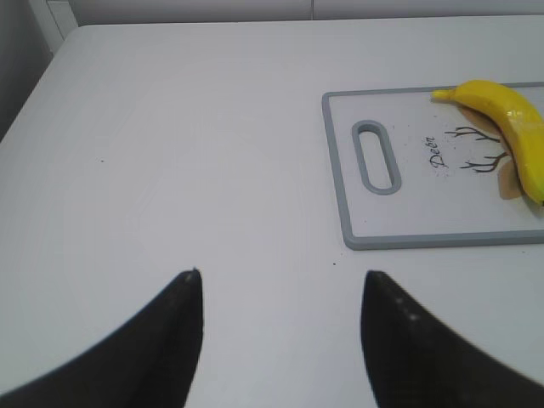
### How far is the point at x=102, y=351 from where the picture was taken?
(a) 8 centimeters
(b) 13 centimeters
(a)

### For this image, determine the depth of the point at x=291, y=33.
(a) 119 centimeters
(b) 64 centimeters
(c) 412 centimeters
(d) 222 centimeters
(b)

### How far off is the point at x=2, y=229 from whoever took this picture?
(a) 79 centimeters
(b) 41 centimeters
(b)

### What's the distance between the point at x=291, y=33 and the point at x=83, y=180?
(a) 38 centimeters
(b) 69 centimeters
(a)

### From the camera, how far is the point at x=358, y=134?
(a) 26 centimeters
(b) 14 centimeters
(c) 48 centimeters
(c)

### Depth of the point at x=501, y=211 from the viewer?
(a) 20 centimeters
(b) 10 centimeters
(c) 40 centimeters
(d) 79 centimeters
(c)

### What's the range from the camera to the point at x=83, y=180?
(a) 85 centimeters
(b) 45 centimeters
(b)

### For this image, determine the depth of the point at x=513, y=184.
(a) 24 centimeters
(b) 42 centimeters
(b)

